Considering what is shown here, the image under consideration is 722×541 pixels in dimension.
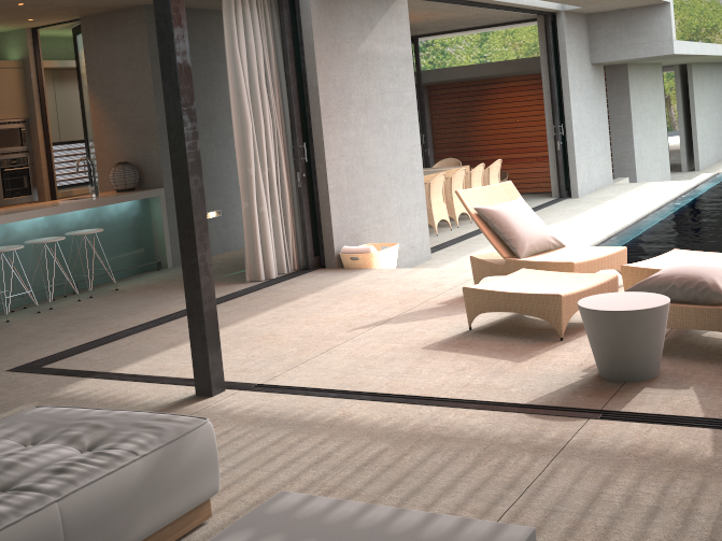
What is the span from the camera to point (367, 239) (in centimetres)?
1020

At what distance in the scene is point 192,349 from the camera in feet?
17.8

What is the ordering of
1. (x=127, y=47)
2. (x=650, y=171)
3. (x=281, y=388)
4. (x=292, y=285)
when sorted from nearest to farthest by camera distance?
1. (x=281, y=388)
2. (x=292, y=285)
3. (x=127, y=47)
4. (x=650, y=171)

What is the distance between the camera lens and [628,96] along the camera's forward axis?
65.7 feet

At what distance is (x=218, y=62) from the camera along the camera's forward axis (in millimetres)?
11390

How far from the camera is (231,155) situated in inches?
458

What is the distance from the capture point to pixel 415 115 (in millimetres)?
11222

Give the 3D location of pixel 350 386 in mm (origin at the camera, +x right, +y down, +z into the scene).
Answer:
(-63, 648, 5453)

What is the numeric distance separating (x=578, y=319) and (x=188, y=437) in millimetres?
3620

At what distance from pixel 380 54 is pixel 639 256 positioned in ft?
11.8

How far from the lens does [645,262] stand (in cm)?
681

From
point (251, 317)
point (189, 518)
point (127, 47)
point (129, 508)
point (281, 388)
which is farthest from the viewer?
point (127, 47)

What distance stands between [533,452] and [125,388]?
2678mm

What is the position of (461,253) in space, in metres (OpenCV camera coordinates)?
(1.23, -0.22, 11.81)

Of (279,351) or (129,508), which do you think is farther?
(279,351)

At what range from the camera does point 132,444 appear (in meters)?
3.45

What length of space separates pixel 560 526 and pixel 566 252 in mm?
4421

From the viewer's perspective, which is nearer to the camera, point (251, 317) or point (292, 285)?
point (251, 317)

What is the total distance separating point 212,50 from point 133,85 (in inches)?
48.6

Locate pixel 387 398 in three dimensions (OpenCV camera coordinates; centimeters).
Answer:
(14, 66, 509)

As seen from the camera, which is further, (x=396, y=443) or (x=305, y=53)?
(x=305, y=53)

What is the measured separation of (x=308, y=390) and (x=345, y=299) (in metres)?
2.64

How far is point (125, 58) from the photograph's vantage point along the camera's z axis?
34.5 ft
